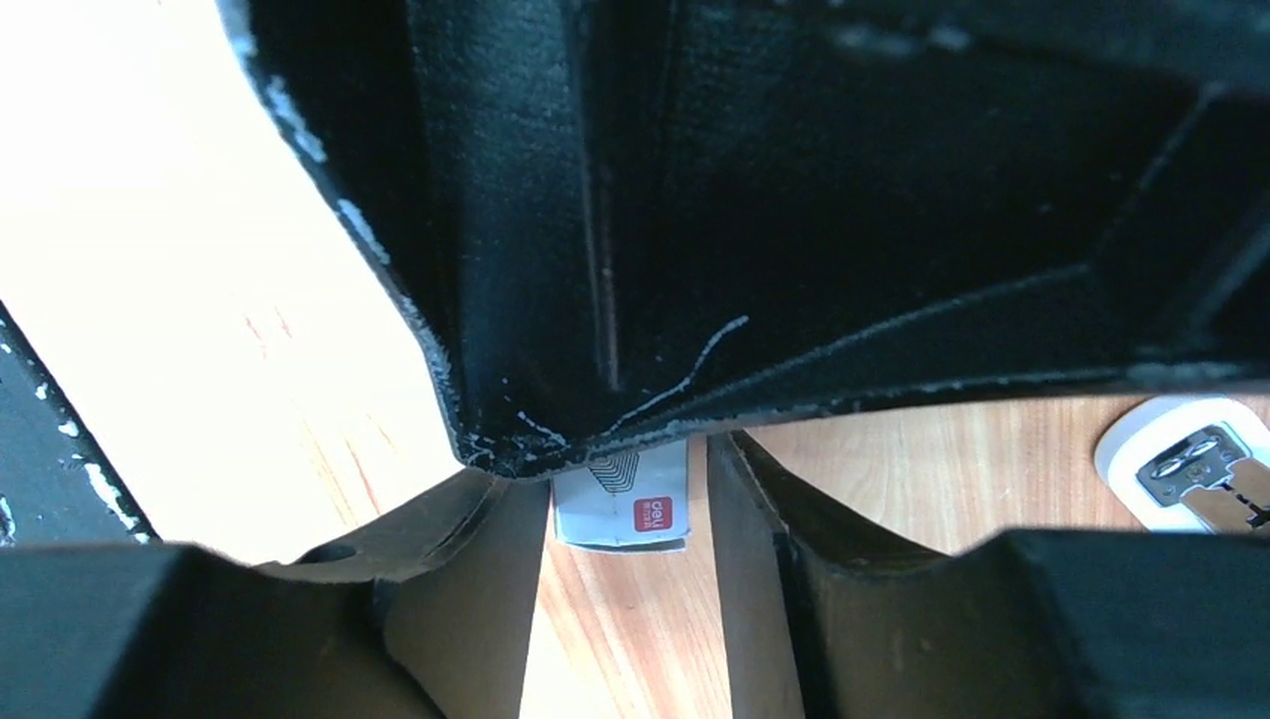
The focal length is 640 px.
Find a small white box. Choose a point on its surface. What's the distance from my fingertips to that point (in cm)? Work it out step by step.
Where the fingertips would meet: pixel (602, 434), depth ≈ 14.9 cm
Small white box: pixel (619, 498), depth ≈ 13.6 cm
Ahead = object depth − fingertip depth = 13.6 − 14.9 = -1.3 cm
Right of the fingertips ≈ 0.4 cm
Down from the fingertips ≈ 1.2 cm
Distance = √(ahead² + right² + down²) = √((-1.3)² + 0.4² + 1.2²) = 1.8 cm
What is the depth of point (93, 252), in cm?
14.6
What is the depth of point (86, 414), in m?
0.165
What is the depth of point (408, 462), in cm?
16.3
